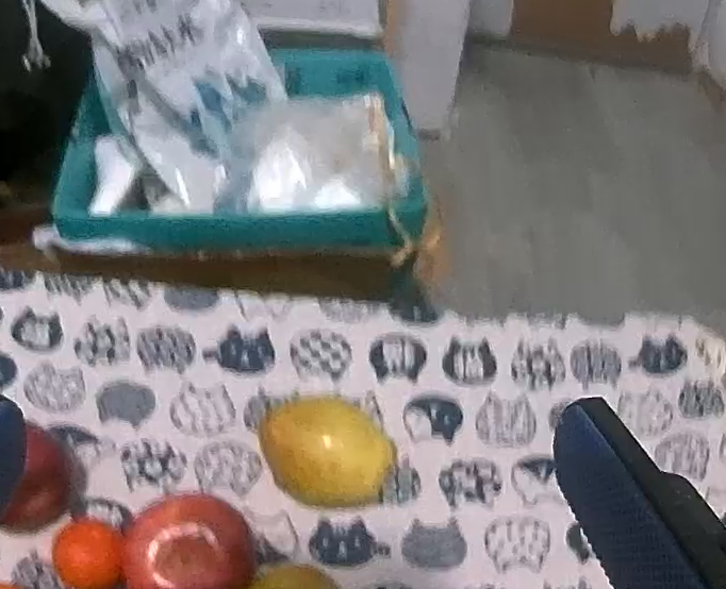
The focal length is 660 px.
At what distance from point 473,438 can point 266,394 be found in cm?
14.0

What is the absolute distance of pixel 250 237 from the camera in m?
0.58

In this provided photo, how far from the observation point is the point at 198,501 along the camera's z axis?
323 mm

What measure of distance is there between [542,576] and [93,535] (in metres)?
0.26

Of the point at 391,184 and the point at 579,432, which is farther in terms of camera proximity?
the point at 391,184

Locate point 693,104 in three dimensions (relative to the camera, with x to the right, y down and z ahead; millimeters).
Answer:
(897, -477, 1548)

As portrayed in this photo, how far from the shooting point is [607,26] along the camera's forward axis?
158.1 cm

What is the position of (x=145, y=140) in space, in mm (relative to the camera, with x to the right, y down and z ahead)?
(-211, -148, 602)

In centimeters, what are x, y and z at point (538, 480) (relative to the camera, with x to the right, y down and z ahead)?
(11.6, 12.3, 41.2)

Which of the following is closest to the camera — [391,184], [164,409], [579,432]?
[579,432]

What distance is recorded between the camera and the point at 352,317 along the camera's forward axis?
461mm

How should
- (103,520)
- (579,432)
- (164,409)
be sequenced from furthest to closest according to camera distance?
(164,409), (103,520), (579,432)

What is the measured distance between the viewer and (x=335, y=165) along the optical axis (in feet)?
2.00

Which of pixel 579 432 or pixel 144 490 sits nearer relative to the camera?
pixel 579 432

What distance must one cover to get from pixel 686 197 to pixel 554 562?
111.6cm

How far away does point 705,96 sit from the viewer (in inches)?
62.60

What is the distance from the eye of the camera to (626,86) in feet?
5.13

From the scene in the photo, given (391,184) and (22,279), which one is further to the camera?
(391,184)

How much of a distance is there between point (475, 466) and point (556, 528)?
0.226 feet

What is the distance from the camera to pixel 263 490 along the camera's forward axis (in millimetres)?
394

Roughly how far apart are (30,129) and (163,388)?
0.43m

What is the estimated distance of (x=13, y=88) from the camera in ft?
2.06

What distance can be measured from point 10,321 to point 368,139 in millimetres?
355
